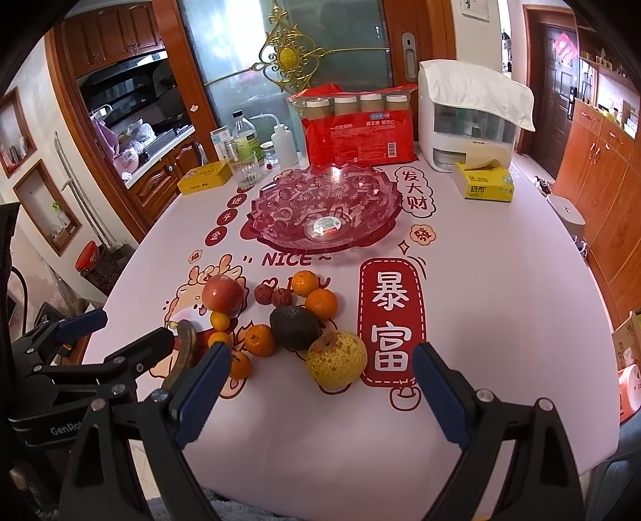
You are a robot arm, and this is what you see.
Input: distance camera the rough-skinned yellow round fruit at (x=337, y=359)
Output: I'd say 9.9 inches.
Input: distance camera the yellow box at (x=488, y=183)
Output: I'd say 16.5 inches.
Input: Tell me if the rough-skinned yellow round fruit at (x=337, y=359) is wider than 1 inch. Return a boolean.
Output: True
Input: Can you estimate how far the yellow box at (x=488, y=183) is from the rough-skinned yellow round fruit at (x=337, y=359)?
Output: Looks like 19.2 inches.
